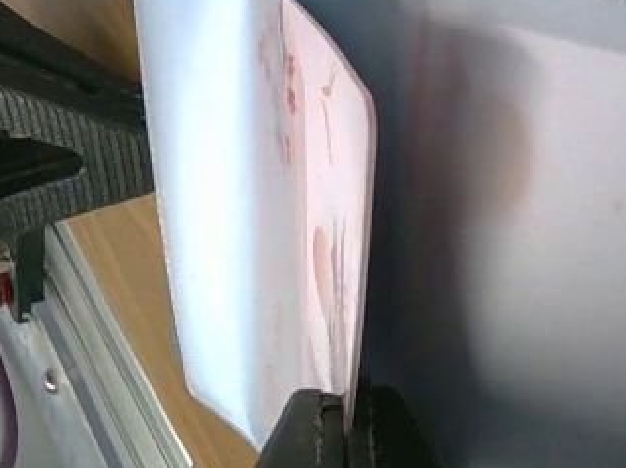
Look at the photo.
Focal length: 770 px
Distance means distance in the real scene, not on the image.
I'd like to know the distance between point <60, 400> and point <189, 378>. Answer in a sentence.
It's about 6 inches.
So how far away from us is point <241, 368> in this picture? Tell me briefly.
6 inches, roughly.
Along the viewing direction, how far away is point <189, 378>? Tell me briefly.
7 inches.
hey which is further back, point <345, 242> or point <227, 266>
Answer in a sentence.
Point <227, 266>, it's more distant.
